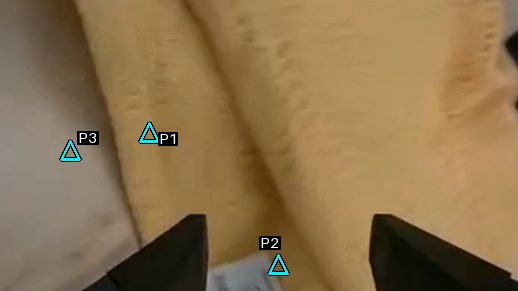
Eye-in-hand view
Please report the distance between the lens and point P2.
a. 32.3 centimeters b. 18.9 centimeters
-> b
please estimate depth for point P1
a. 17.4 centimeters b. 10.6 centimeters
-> a
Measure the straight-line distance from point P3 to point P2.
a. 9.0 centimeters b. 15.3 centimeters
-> a
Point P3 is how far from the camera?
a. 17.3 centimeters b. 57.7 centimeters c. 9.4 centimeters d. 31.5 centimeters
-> a
